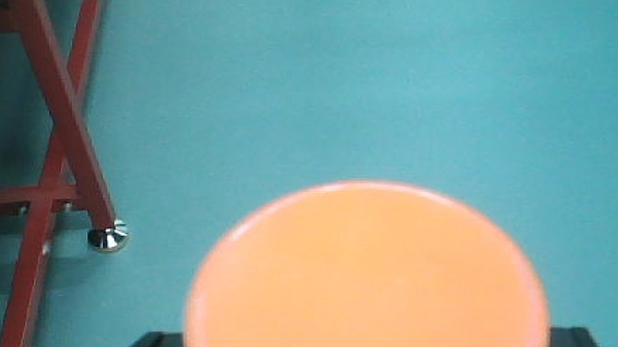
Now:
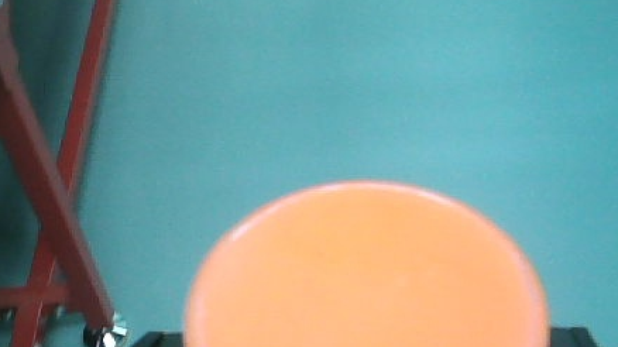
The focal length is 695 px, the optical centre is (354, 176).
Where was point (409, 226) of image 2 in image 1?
moved
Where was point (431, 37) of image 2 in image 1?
out of view
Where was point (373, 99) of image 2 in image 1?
[352, 46]
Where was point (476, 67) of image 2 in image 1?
[448, 18]
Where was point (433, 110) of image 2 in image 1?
[408, 56]
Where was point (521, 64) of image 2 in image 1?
[490, 16]
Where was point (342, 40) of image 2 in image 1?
out of view
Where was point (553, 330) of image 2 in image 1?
on the gripper
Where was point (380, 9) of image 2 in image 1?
out of view
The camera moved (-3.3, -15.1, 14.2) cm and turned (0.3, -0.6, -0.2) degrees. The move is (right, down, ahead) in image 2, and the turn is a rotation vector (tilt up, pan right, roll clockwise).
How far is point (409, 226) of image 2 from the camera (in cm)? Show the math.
Match in image 1: it moved, so can't triangulate
Depth ≈ 10.7 cm
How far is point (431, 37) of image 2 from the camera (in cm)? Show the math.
Match in image 1: out of view, so can't triangulate
Depth ≈ 195.0 cm
